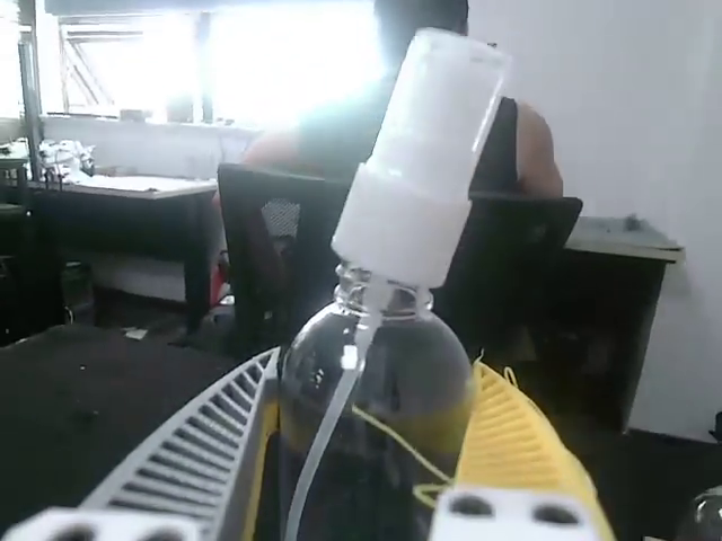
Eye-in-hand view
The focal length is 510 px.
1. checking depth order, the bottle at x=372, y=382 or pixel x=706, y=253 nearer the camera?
the bottle at x=372, y=382
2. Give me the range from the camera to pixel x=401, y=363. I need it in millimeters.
102 millimeters
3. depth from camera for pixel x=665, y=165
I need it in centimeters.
139.9 centimeters
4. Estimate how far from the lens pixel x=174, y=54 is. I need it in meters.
2.348 meters
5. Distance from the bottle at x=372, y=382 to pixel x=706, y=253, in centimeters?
153.8 centimeters
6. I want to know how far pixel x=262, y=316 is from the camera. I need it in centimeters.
73.0 centimeters
